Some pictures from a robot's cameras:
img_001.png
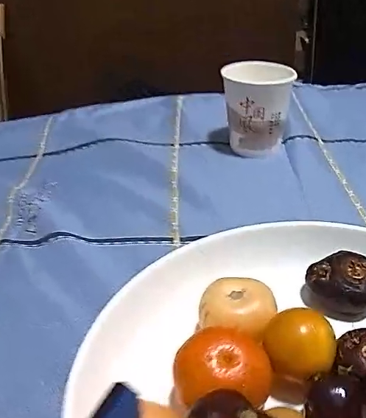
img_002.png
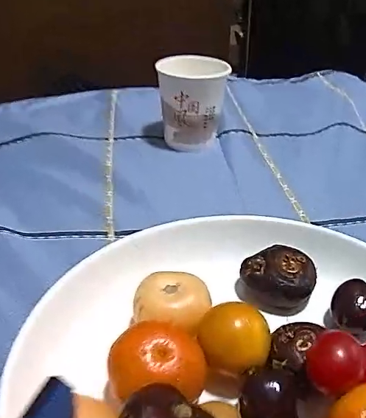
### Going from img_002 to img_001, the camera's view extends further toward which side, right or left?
left

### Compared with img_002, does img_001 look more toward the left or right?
left

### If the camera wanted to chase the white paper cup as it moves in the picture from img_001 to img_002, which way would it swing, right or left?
left

